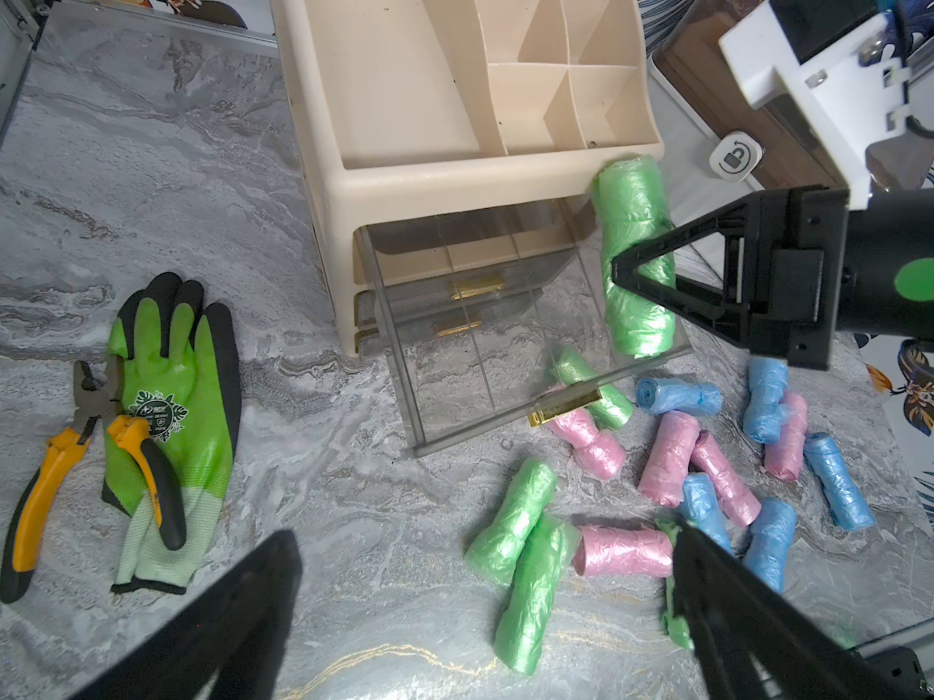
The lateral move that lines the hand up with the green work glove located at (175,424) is 0.262m left.
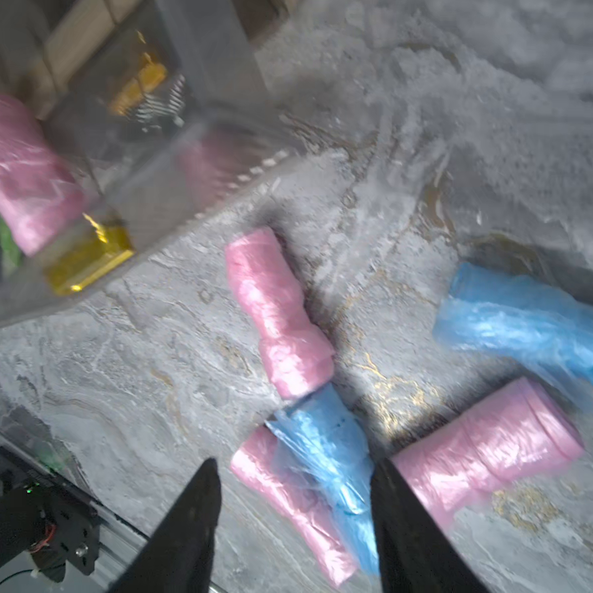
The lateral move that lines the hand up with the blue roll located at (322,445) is 0.013m right.
